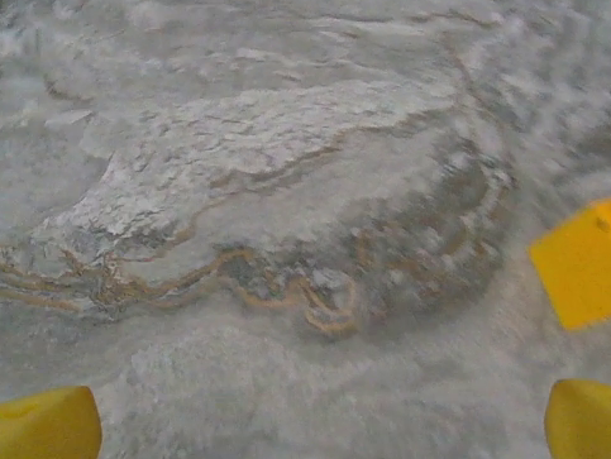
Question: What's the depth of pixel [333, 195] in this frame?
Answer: About 17.6cm.

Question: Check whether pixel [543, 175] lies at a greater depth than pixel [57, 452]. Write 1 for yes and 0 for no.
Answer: 1

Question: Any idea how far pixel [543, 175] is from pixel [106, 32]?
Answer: The distance is about 18.0cm.

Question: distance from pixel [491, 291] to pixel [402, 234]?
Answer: I'd say 3.6cm.

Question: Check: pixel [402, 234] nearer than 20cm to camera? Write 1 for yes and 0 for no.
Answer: 1

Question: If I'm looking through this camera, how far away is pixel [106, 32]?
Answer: Around 19.0cm.

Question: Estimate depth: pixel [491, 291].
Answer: Pixel [491, 291] sits about 17.0cm away.

